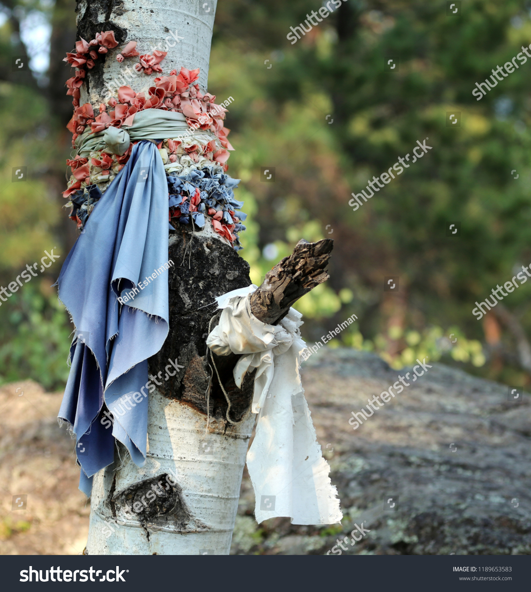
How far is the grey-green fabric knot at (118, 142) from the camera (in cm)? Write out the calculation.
Edge pixels: (116, 127), (116, 154)
Actual size ≈ 3.6 cm
Size in pixels = 154 - 127 = 27 px
Focal length ≈ 3310 px
Depth = focal length × actual size / size in pixels = 3310 × 3.6 / 27 = 441.3 cm
